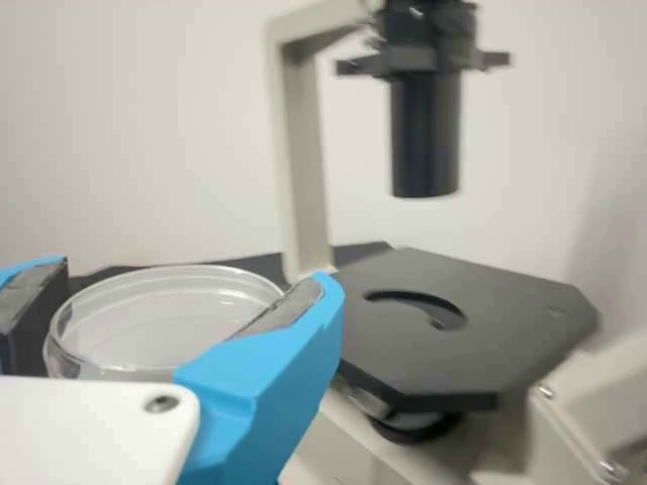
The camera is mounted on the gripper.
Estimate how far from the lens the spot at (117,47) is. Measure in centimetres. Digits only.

83.8

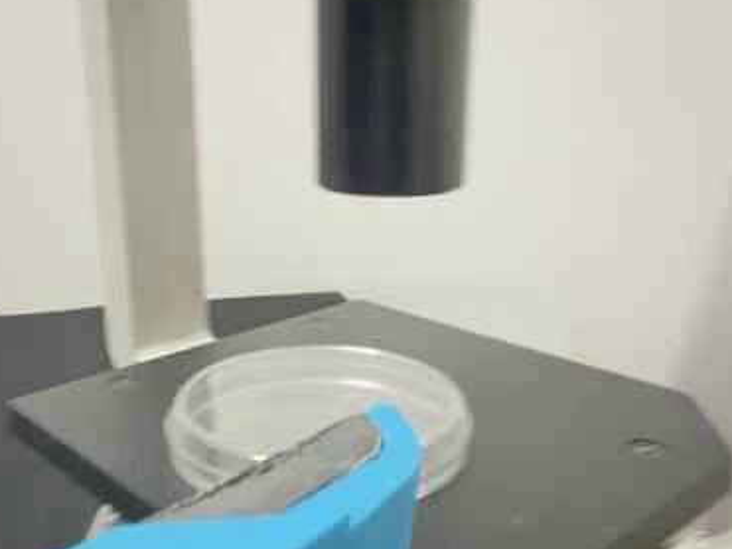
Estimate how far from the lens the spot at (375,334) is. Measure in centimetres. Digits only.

34.7

